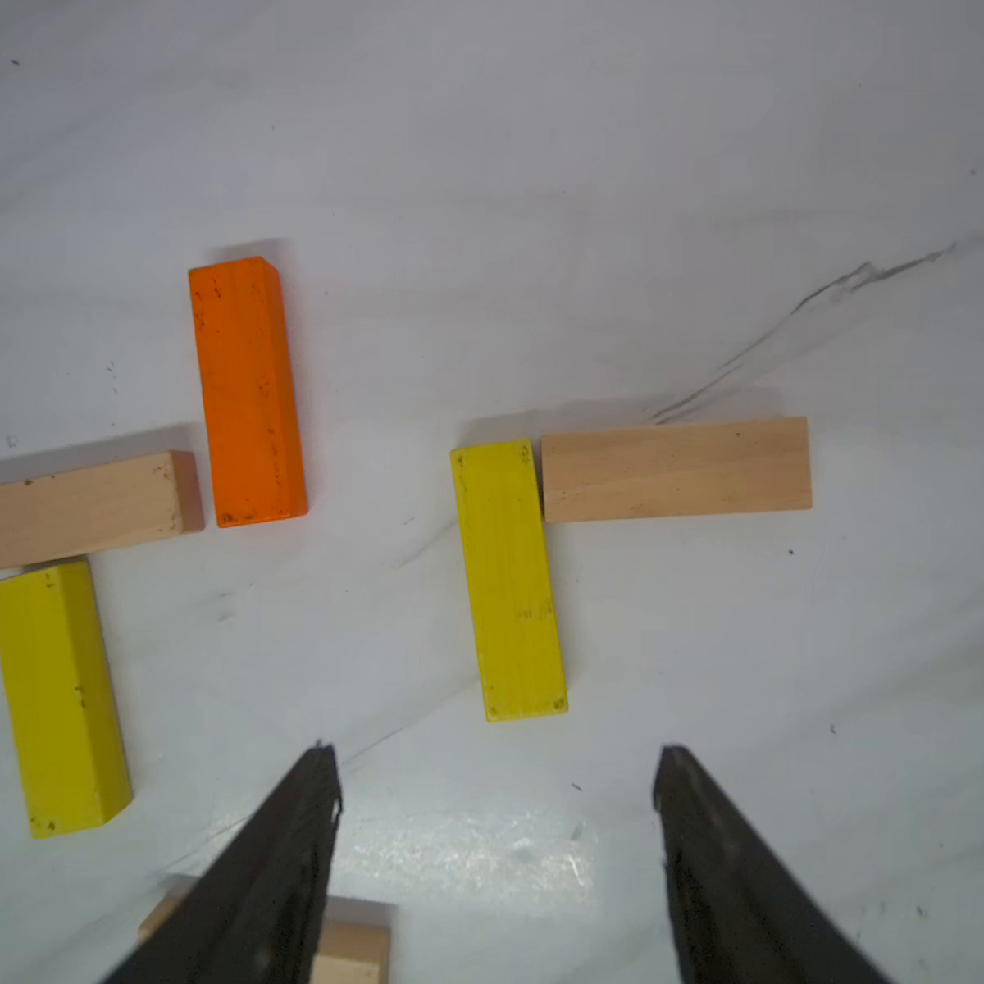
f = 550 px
In the direction the gripper is pointing, how far off is the beige plank @ (688, 469)?
about 105 millimetres
In the direction the gripper is pointing, how far off is the yellow block @ (43, 603)?
about 93 millimetres
In the direction the gripper is pointing, how far off is the orange block @ (240, 322)?
about 135 millimetres
left or right to line up w/ the orange block @ (240, 322)?
left
